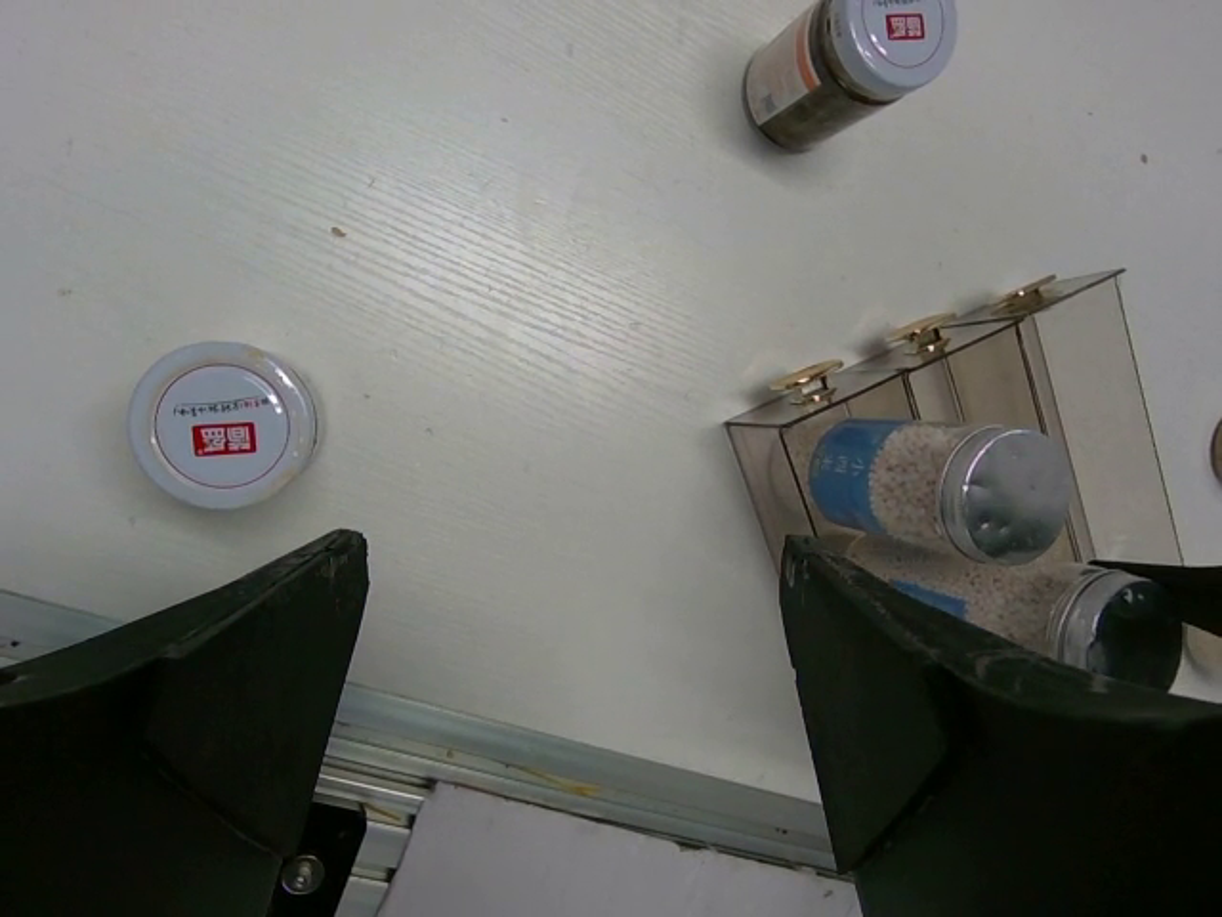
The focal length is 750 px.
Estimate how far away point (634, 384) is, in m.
0.411
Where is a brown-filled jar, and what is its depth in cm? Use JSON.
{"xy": [846, 58], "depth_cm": 33.6}
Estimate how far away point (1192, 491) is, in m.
0.546
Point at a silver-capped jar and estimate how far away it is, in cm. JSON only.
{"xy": [978, 491], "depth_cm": 29.8}
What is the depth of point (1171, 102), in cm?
51.1
